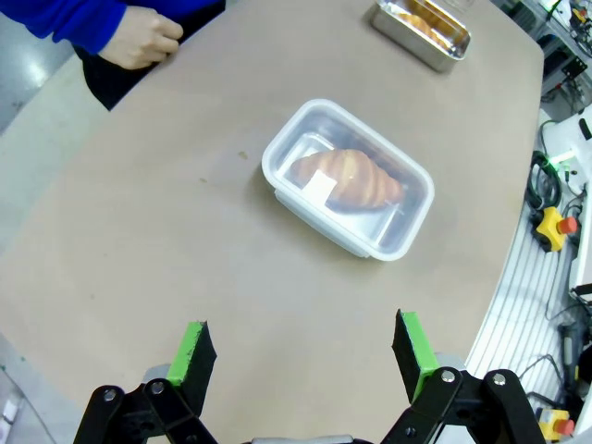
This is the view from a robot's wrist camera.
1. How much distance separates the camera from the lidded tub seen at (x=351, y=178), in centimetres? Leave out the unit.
38.5
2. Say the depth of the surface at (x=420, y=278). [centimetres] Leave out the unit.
42.0
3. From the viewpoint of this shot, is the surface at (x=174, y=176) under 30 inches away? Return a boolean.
true
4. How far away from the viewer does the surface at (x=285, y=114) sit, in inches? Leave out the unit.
17.1
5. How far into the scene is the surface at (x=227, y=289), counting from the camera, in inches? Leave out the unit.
14.5
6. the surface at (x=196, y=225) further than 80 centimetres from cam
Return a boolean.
false
